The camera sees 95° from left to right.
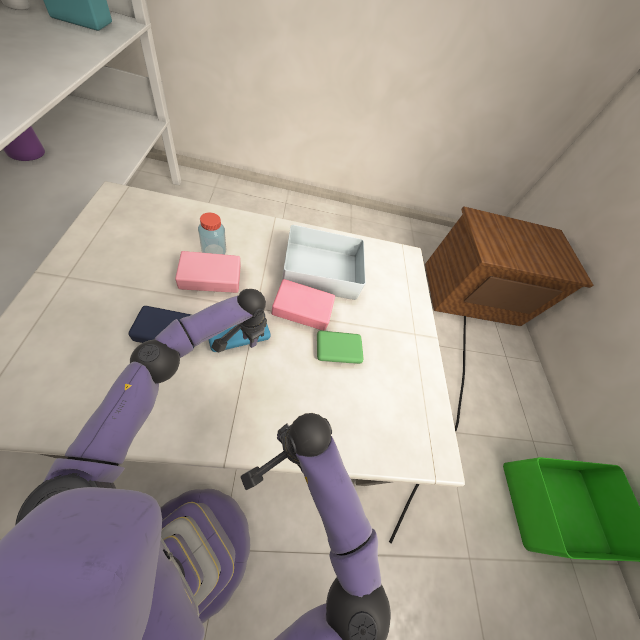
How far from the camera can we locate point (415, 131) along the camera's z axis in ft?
7.38

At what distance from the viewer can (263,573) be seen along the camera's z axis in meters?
1.25

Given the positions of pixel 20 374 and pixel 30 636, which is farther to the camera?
pixel 20 374

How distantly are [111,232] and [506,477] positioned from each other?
230.1 cm

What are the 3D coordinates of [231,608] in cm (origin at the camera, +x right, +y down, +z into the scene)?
(-35.7, 116.4, 117.8)

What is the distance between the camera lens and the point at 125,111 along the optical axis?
1.95m

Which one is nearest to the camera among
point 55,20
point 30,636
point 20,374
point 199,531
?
point 30,636

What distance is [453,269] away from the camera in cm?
209.0

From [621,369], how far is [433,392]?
1.55 metres

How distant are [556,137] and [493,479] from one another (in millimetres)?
2514

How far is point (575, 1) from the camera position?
64.82 inches

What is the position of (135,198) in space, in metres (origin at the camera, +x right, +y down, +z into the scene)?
(-0.739, -0.487, 1.169)

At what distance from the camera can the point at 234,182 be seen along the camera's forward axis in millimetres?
2557

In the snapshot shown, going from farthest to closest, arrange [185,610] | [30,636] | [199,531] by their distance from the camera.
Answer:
1. [199,531]
2. [185,610]
3. [30,636]

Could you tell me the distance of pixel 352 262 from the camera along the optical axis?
123.9cm

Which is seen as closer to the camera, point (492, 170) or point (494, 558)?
point (494, 558)

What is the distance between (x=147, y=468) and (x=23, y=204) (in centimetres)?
138.9

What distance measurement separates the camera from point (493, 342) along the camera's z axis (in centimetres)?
223.1

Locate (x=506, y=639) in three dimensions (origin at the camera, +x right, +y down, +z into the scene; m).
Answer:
(0.840, 1.439, 1.314)

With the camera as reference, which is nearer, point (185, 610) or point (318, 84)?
point (185, 610)

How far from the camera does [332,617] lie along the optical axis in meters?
0.36

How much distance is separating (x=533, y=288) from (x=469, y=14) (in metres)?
1.69

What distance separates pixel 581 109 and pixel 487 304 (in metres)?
1.53
